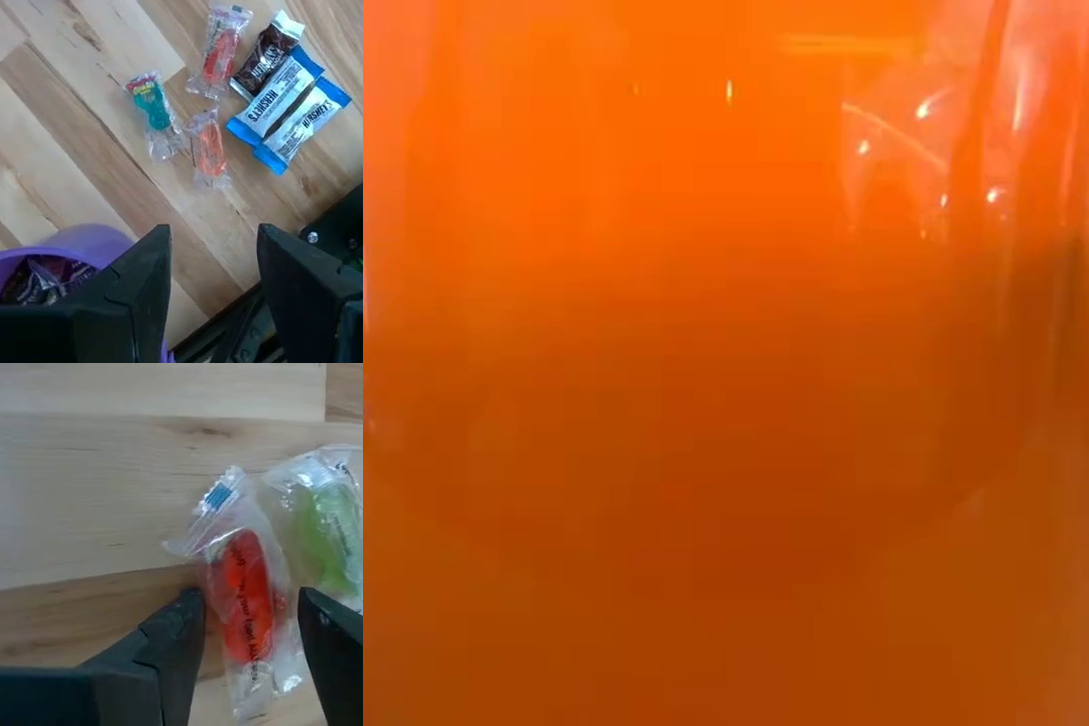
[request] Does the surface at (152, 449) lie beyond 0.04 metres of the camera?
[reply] Yes
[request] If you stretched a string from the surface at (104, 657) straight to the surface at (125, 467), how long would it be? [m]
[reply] 0.046 metres
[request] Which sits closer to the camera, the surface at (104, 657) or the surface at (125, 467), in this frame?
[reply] The surface at (104, 657)
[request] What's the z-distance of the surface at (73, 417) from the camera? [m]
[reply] 0.080 metres
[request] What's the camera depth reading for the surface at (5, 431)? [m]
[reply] 0.077 metres
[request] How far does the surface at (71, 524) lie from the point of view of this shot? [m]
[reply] 0.084 metres
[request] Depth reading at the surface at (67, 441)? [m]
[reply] 0.080 metres
